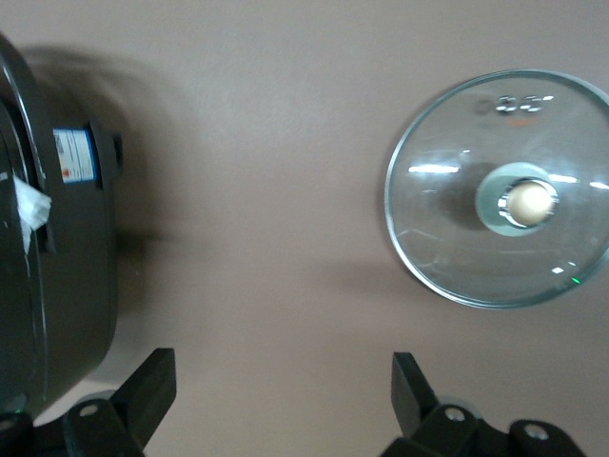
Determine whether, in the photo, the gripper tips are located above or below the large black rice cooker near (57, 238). below
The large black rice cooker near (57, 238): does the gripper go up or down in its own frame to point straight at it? up
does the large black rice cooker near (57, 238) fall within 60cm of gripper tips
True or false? true
